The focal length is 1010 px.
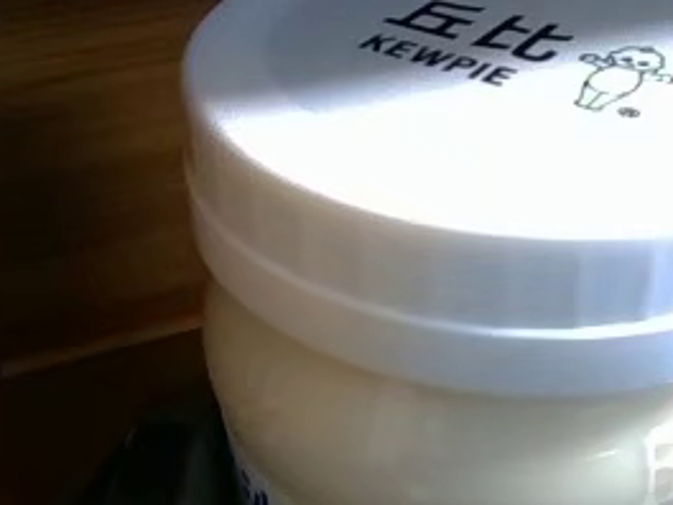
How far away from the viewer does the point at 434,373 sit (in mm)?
63

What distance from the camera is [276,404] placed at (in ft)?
0.24

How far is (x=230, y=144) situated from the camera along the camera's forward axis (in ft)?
0.22

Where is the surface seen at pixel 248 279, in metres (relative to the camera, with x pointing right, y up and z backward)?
(-0.006, -0.002, -0.069)

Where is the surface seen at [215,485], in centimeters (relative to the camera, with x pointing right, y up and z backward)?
(-1.1, -2.1, -8.9)

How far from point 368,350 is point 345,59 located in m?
0.03

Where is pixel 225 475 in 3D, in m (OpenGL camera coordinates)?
(-0.010, -0.021, -0.093)

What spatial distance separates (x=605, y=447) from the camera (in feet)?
0.22

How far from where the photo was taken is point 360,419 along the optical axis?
0.07 meters

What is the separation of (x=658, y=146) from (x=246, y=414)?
0.119ft

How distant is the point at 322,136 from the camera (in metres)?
0.07

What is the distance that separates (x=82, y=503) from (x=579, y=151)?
4.8 cm

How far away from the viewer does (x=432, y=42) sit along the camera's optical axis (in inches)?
3.19

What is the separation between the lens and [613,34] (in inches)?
3.21

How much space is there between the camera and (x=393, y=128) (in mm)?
69

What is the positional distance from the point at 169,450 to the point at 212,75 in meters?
0.03

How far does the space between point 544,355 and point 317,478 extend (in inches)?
0.82
